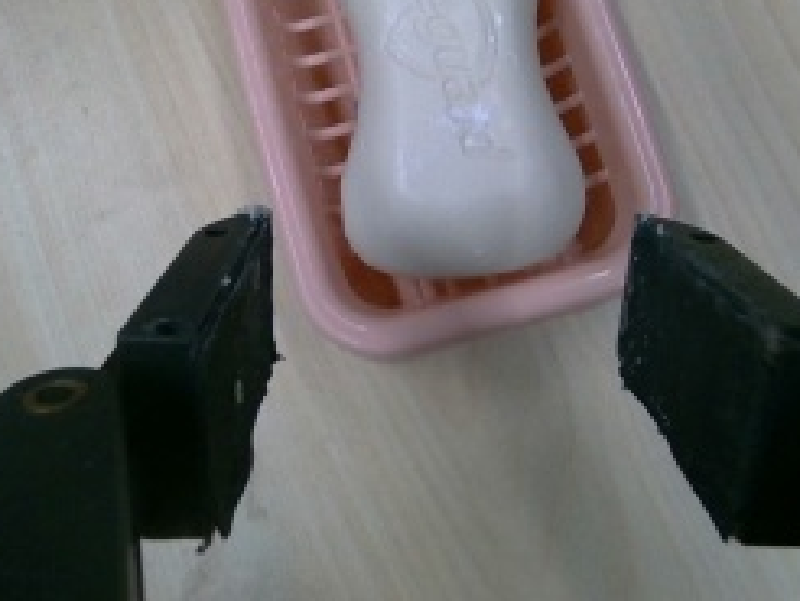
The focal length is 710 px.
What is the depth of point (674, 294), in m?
0.08
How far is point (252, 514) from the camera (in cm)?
17.6
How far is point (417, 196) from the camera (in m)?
0.14
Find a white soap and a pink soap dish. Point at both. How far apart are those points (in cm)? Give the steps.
White soap: pixel (463, 190), depth ≈ 13.8 cm
Pink soap dish: pixel (388, 316), depth ≈ 15.2 cm
Gap across the image ≈ 3.0 cm
Depth gap = 15.2 - 13.8 = 1.4 cm
Distance = √(gap across the image² + depth gap²) = √(3.0² + 1.4²) = 3.3 cm
